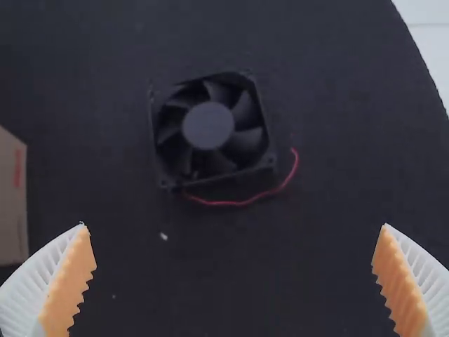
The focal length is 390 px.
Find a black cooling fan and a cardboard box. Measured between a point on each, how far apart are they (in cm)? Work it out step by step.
Black cooling fan: at (211, 133), depth ≈ 30.8 cm
Cardboard box: at (12, 150), depth ≈ 32.9 cm
Offset in the image plane ≈ 20.3 cm
Depth offset = 32.9 - 30.8 = 2.1 cm
Distance = √(offset in the image plane² + depth offset²) = √(20.3² + 2.1²) = 20.4 cm
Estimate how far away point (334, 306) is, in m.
0.28
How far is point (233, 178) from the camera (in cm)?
31.4
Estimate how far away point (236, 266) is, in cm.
30.2
